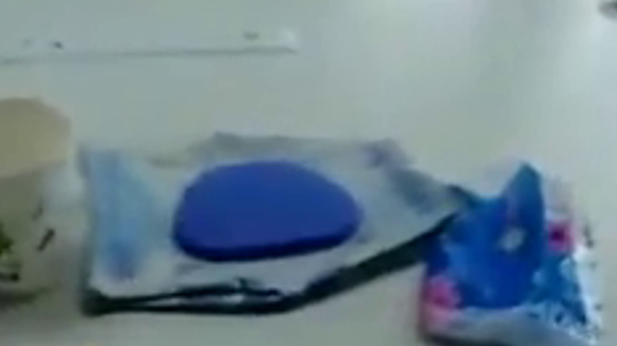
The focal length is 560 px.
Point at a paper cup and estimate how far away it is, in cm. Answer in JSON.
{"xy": [3, 183], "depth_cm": 19.7}
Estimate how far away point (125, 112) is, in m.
0.396
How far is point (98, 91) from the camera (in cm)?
41.5
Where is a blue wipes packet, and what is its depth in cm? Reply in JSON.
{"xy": [512, 268], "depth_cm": 29.8}
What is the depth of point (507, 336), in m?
0.253
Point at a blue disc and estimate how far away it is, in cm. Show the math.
Pixel: (254, 209)
Edge pixels: (177, 211), (359, 211)
Size in the image = 359 - 177 = 182 px
Real size ~ 10.7 cm
Distance = focal length * real size / size in the image = 560 * 10.7 / 182 = 32.9 cm
